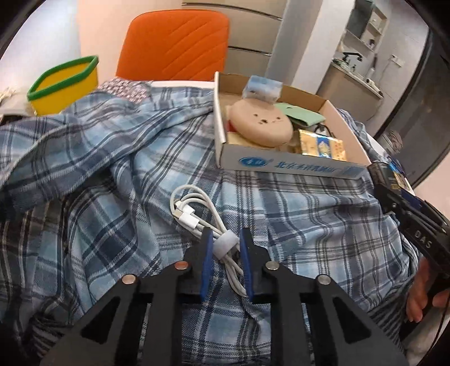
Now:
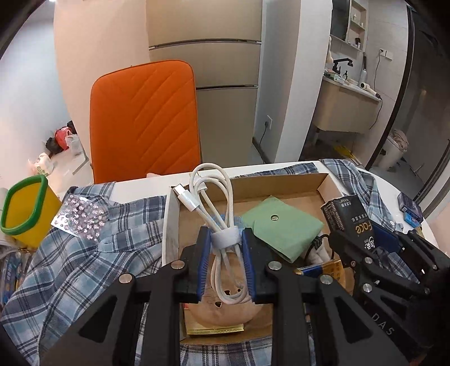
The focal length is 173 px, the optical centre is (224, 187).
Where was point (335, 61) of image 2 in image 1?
[345, 53]
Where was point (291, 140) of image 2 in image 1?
hidden
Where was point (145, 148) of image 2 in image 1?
[172, 75]
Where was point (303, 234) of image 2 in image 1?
[312, 117]
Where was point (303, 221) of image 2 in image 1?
[310, 113]
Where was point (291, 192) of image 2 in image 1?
[299, 105]
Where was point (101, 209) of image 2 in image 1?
[143, 89]
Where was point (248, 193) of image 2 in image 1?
hidden
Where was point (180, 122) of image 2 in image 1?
[210, 56]
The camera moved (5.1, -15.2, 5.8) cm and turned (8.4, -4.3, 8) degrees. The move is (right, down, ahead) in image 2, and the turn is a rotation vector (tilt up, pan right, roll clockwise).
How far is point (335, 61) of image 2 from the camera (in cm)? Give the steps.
Same point in image 1: (345, 53)
Lens distortion: too large to triangulate
Depth ≈ 99.5 cm
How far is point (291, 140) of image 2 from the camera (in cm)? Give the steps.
Same point in image 1: hidden, so can't triangulate
Depth ≈ 117.0 cm
